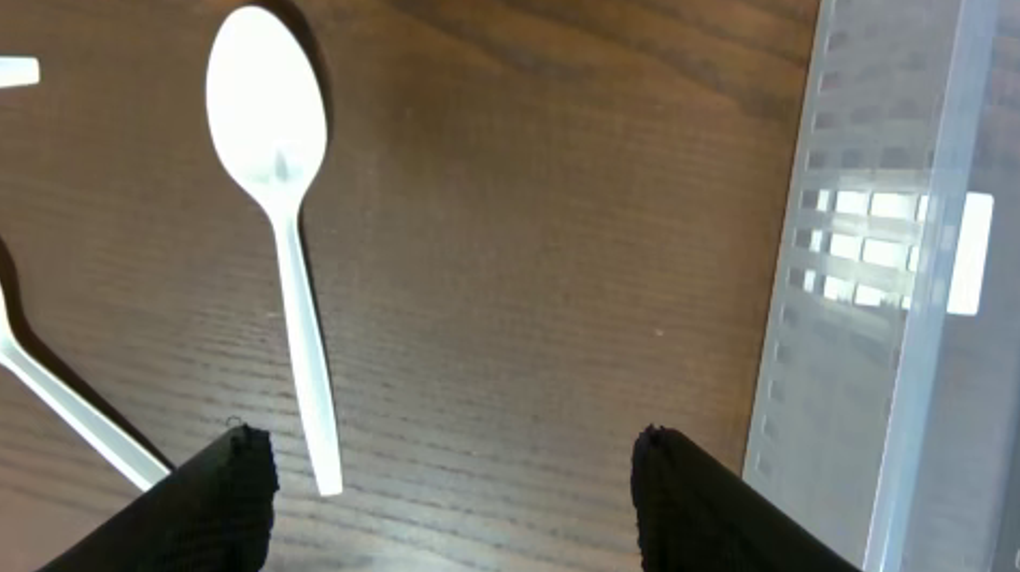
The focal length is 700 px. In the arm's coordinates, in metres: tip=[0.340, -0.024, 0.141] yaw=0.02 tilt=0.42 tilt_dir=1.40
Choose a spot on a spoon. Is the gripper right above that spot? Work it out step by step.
Spoon: at (265, 112)
Where the gripper would land: (407, 294)
Error right in the image ≈ -0.048 m
Error up in the image ≈ 0.061 m
Image right, in the arm's axes = (cos(yaw), sin(yaw)) = (cos(0.02), sin(0.02)) = (1.000, 0.020)
Image up, in the arm's axes = (-sin(yaw), cos(yaw)) = (-0.020, 1.000)
Move = error right · image right + error up · image up = -0.048 · (1.000, 0.020) + 0.061 · (-0.020, 1.000) = (-0.049, 0.060) m
Target = tip + move = (0.340, -0.024) + (-0.049, 0.060) = (0.291, 0.036) m
Distance to move = √((-0.049)² + 0.060²) = 0.077 m
Lined up (within 0.02 m)? 0.077 ≥ 0.02, so no
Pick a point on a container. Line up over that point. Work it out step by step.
Container: at (941, 433)
Where the gripper would land: (407, 294)
Error right in the image ≈ 0.203 m
Error up in the image ≈ -0.053 m
Image right, in the arm's axes = (cos(yaw), sin(yaw)) = (cos(0.02), sin(0.02)) = (1.000, 0.020)
Image up, in the arm's axes = (-sin(yaw), cos(yaw)) = (-0.020, 1.000)
Move = error right · image right + error up · image up = 0.203 · (1.000, 0.020) + (-0.053) · (-0.020, 1.000) = (0.204, -0.049) m
Target = tip + move = (0.340, -0.024) + (0.204, -0.049) = (0.544, -0.073) m
Distance to move = √(0.204² + (-0.049)²) = 0.210 m
Lined up before moving (within 0.02 m)? 0.210 ≥ 0.02, so no
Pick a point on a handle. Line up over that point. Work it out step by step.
Handle: at (300, 312)
Where the gripper would land: (407, 294)
Error right in the image ≈ -0.037 m
Error up in the image ≈ -0.007 m
Image right, in the arm's axes = (cos(yaw), sin(yaw)) = (cos(0.02), sin(0.02)) = (1.000, 0.020)
Image up, in the arm's axes = (-sin(yaw), cos(yaw)) = (-0.020, 1.000)
Move = error right · image right + error up · image up = -0.037 · (1.000, 0.020) + (-0.007) · (-0.020, 1.000) = (-0.037, -0.008) m
Target = tip + move = (0.340, -0.024) + (-0.037, -0.008) = (0.303, -0.032) m
Distance to move = √((-0.037)² + (-0.008)²) = 0.038 m
Lined up before moving (within 0.02 m)? 0.038 ≥ 0.02, so no
